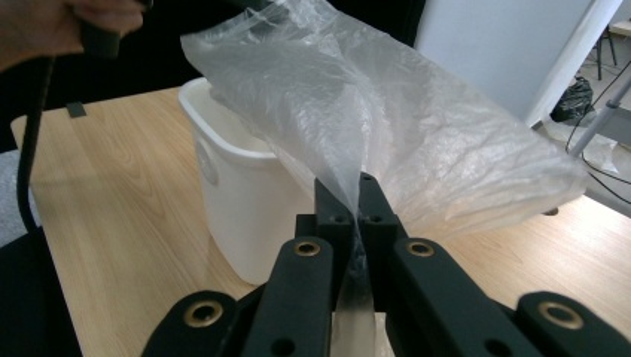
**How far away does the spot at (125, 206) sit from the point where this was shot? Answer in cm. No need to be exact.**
35 centimeters

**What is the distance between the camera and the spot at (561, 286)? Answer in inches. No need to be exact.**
13 inches

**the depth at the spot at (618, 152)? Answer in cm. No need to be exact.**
182 centimeters

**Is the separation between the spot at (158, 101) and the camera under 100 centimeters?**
yes

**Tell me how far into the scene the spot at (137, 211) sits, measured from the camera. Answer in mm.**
348 millimeters

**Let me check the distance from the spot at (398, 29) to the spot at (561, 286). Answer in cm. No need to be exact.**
148 centimeters

